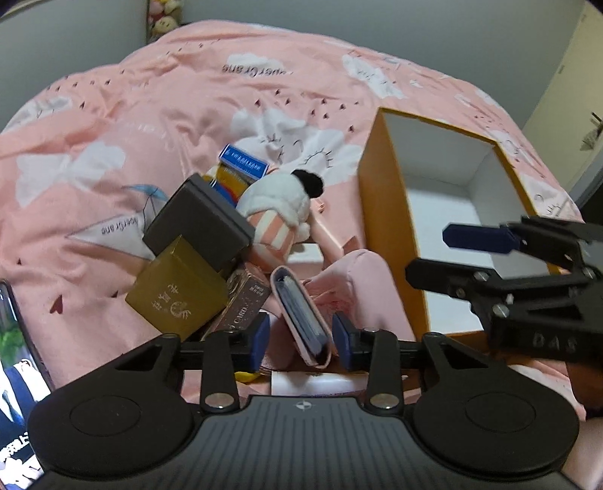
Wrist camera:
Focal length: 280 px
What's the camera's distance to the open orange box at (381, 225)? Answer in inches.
11.7 inches
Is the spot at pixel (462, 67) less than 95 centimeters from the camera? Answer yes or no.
no
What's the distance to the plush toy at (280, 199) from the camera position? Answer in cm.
26.8 centimeters
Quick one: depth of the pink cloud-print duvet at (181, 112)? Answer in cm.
32.0 centimeters
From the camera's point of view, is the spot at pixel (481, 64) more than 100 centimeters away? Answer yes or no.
yes
